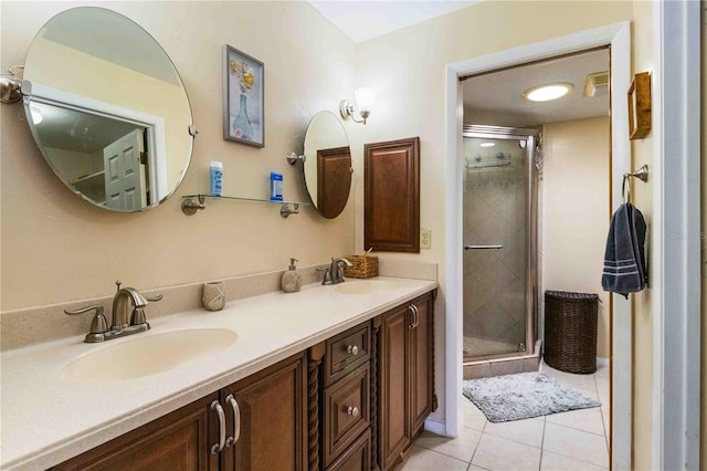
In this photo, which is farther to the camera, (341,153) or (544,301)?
(544,301)

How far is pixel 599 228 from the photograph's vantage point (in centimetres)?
297

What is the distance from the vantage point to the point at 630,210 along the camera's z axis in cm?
130

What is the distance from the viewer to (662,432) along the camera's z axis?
92cm

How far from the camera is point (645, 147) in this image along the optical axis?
1.28 m

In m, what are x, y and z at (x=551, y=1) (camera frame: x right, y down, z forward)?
(1.00, -1.18, 1.74)

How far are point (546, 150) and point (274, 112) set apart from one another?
260cm

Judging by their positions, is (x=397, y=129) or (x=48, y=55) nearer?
(x=48, y=55)

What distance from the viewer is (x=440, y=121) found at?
6.69 ft

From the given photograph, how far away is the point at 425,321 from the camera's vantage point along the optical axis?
6.36 ft

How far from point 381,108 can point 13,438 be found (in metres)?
2.17

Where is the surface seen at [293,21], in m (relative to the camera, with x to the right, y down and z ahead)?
(-0.32, -1.14, 1.85)

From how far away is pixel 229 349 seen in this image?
931 mm

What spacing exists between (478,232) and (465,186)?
1.43 ft

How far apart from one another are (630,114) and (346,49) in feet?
5.33

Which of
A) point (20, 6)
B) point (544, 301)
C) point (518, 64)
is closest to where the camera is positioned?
point (20, 6)

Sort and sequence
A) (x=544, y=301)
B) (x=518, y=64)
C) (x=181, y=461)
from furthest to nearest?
(x=544, y=301) > (x=518, y=64) > (x=181, y=461)

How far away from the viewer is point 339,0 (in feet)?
6.21

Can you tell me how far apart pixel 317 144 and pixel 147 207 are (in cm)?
103

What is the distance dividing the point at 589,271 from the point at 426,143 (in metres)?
2.05

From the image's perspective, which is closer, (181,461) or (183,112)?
(181,461)

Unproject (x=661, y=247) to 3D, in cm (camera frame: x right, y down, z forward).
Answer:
(83, 3, 93)

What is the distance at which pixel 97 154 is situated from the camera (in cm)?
107
